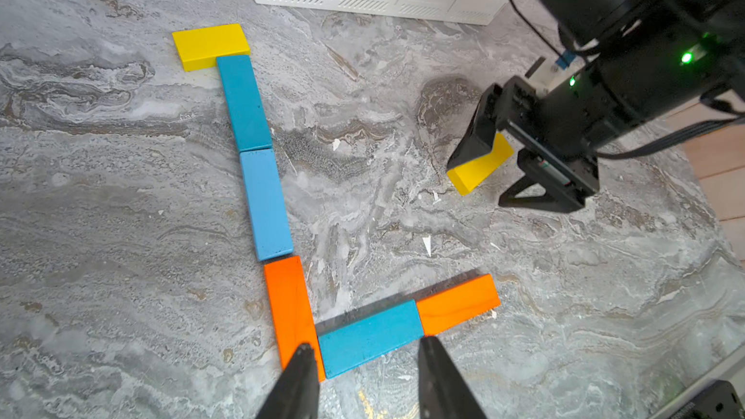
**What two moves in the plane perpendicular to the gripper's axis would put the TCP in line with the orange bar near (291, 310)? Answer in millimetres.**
59 to the left, 115 down

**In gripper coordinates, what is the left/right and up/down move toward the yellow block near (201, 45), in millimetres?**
150 to the left, 48 up

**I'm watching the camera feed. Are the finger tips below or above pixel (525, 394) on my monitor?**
above

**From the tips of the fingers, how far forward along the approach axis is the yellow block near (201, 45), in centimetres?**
24

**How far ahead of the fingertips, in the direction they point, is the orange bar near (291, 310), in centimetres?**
11

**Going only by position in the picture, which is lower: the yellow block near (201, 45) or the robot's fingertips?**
the robot's fingertips

